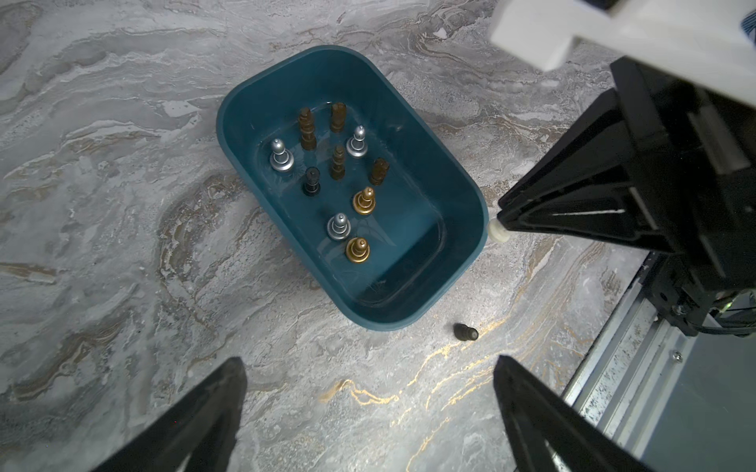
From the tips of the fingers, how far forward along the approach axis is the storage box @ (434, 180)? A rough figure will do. about 21 centimeters
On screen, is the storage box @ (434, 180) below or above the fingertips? above
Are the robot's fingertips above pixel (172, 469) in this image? yes
